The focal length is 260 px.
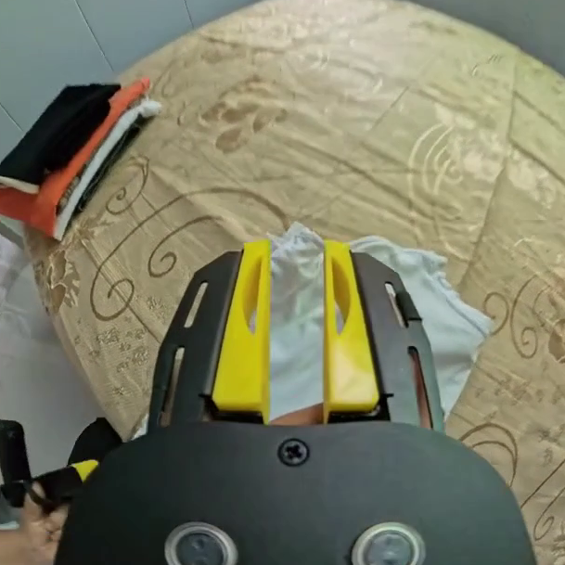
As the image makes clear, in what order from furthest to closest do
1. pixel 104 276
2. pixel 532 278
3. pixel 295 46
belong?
pixel 295 46, pixel 104 276, pixel 532 278

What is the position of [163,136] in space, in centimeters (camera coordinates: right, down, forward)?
(-33.6, -39.2, 60.8)

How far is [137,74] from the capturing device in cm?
78.9

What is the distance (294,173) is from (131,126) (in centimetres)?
52.1

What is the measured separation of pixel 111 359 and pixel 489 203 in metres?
0.818

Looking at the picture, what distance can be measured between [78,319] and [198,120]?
0.581m

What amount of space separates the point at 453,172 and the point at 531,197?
0.724 ft

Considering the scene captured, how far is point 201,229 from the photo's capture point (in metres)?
0.486

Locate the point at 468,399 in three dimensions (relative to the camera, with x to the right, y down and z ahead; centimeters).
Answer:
(29.5, 19.6, 33.0)

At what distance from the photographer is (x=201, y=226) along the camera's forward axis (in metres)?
0.488

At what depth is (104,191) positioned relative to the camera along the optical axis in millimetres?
580

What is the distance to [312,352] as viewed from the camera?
0.397 m

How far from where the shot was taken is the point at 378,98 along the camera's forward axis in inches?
21.61

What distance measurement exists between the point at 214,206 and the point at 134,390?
0.379m

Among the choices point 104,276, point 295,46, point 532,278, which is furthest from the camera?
point 295,46

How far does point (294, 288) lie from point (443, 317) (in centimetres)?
25.2

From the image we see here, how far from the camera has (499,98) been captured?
1.687 ft

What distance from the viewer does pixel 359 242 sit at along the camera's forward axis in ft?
1.386

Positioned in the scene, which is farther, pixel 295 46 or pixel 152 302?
pixel 295 46

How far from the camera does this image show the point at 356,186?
0.468m

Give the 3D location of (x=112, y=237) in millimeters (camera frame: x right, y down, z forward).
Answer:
(-393, -96, 524)

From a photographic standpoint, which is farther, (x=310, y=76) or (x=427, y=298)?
(x=310, y=76)

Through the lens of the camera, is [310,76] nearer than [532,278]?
No
